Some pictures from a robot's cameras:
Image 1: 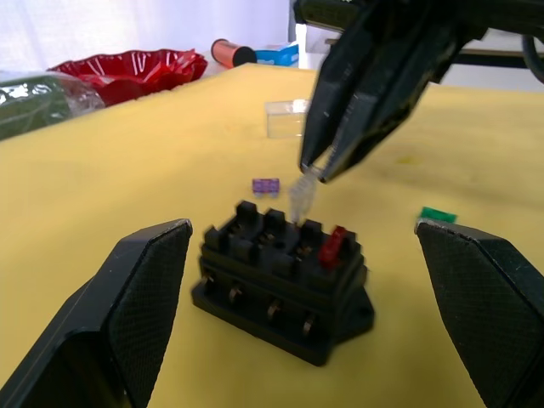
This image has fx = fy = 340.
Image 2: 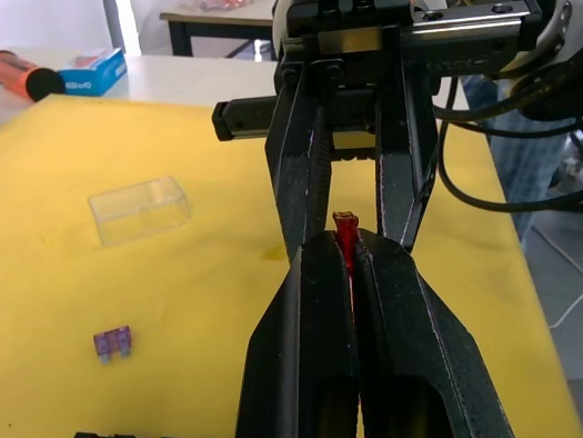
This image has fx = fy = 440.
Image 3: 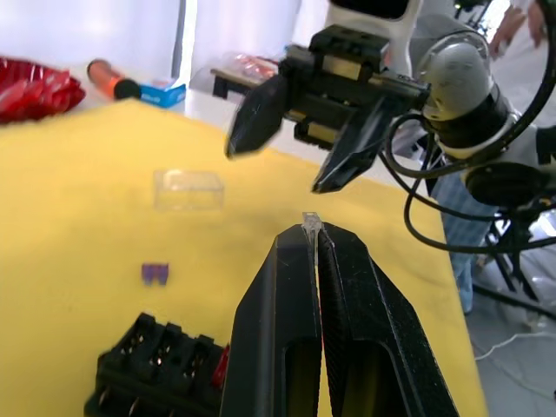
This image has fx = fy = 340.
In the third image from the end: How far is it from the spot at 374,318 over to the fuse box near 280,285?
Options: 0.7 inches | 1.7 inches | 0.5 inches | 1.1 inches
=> 1.7 inches
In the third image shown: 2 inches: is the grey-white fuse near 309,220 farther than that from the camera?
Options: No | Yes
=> Yes
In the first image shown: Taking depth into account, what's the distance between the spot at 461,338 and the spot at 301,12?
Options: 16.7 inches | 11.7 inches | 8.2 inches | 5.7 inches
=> 5.7 inches
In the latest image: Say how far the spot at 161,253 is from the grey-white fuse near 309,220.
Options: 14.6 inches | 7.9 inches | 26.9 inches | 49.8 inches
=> 7.9 inches
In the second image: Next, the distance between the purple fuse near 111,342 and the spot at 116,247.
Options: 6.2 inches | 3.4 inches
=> 3.4 inches
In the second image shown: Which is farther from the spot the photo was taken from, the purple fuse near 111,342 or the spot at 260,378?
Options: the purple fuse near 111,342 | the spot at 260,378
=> the purple fuse near 111,342
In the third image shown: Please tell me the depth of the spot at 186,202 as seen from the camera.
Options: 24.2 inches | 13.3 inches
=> 13.3 inches
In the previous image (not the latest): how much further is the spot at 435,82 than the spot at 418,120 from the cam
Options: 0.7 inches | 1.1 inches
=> 1.1 inches
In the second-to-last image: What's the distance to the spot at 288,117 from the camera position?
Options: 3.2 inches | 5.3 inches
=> 5.3 inches
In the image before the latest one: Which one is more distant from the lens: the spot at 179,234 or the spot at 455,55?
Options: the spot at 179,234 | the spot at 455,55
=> the spot at 179,234
